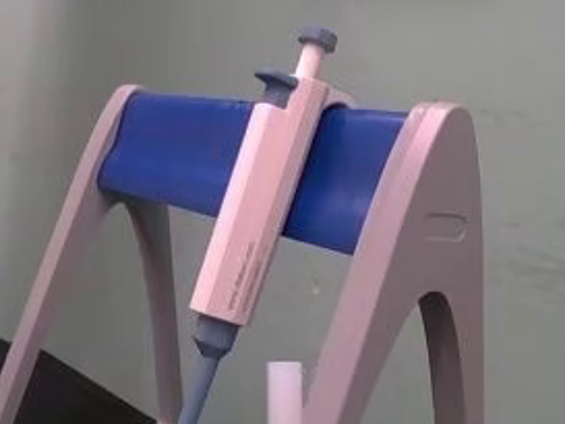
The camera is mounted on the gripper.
| pixel column 317, row 276 depth beyond pixel column 532, row 400 (centimetres) | 20.8 |
| pixel column 404, row 358 distance from viewpoint (centimetres) | 84.6 |
| real distance pixel column 147, row 21 to pixel column 181, row 296 (centimetres) | 42.3 |
| pixel column 547, row 255 / pixel column 532, row 400 distance (centimetres) | 13.2 |
| farther target (pixel column 425, row 259, pixel column 147, row 21) | pixel column 147, row 21 |
